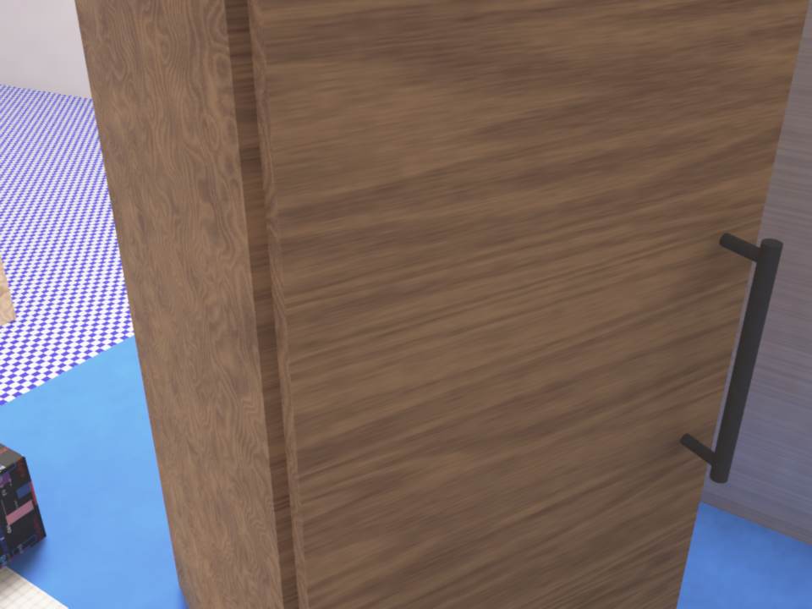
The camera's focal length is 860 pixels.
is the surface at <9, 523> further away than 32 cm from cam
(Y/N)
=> Y.
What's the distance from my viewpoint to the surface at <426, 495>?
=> 44.4 cm.
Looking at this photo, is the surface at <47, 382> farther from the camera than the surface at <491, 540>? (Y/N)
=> Y.
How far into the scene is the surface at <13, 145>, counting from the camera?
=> 377.5 cm.
